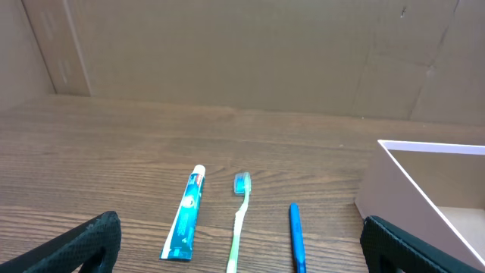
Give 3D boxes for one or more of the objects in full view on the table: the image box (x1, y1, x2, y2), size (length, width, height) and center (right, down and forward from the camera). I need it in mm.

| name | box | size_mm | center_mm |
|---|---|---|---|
| blue toothpaste tube | [160, 165, 205, 260] | [132, 31, 20] | [-67, 90, 313] |

